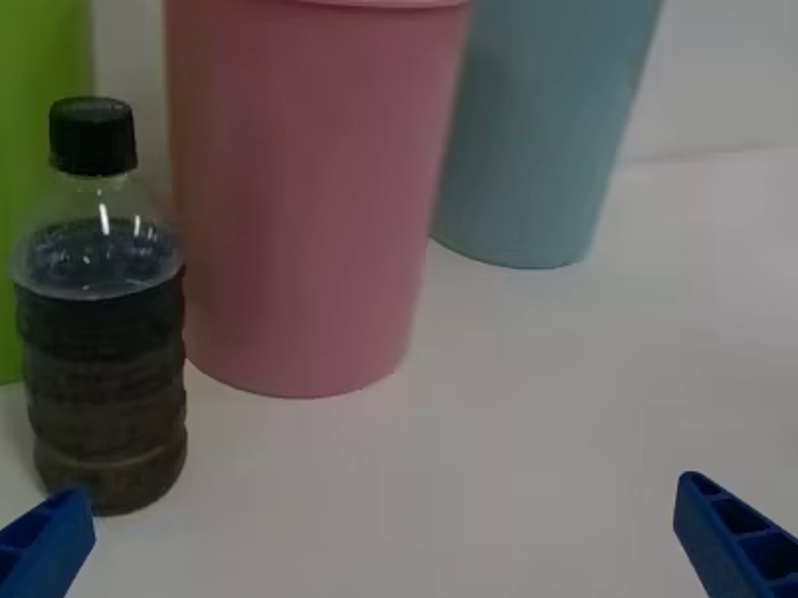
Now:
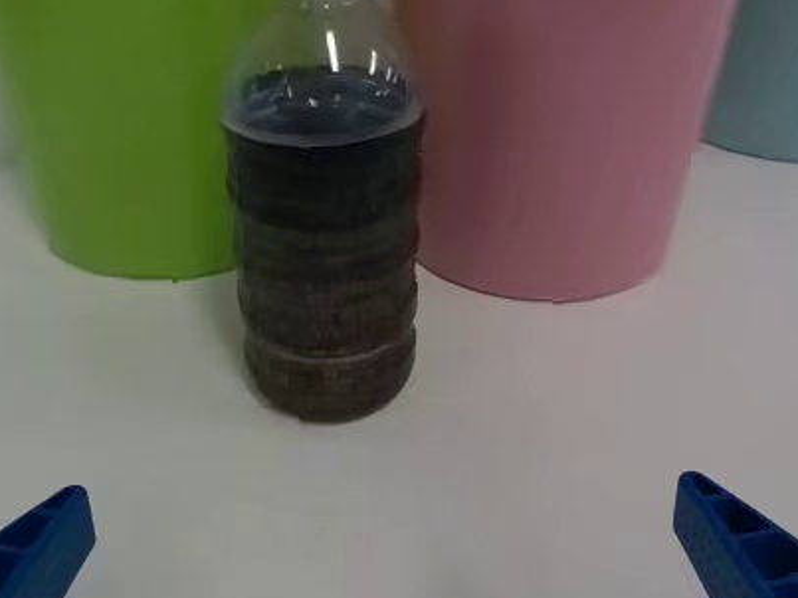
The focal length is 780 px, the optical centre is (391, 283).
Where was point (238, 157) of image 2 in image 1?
[25, 302]
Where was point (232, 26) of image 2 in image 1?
[24, 176]
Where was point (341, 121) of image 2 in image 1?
[111, 276]
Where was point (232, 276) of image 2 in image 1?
[23, 391]
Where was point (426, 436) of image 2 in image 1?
[195, 521]
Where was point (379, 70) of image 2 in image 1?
[142, 232]
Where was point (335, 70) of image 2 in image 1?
[106, 233]
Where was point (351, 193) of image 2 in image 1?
[121, 332]
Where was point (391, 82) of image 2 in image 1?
[152, 241]
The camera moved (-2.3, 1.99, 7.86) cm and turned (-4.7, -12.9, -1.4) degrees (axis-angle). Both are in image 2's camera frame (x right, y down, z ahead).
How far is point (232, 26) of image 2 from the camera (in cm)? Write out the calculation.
Match in image 1: (24, 176)
Lens distortion: small
With the camera's turn undone = (24, 176) rotated by (4.7, 12.9, 1.4) degrees = (221, 114)
Shift in y = 114 - 26 = 88 px
Pixels from centre = 114 - 283 = -169 px
Depth = (focal length * move down - pixels from centre * move ahead) / shift = (780 * 1.99 - (-169) * 7.86) / 88 = (1552.2 - (-1328.34)) / 88 = 2880.54 / 88 = 32.7 cm
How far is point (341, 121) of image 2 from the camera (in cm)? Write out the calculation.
Match in image 1: (111, 276)
Lens distortion: small
With the camera's turn undone = (111, 276) rotated by (4.7, 12.9, 1.4) degrees = (298, 209)
Shift in y = 209 - 121 = 88 px
Pixels from centre = 209 - 283 = -74 px
Depth = (focal length * move down - pixels from centre * move ahead) / shift = (780 * 1.99 - (-74) * 7.86) / 88 = (1552.2 - (-581.64)) / 88 = 2133.84 / 88 = 24.2 cm
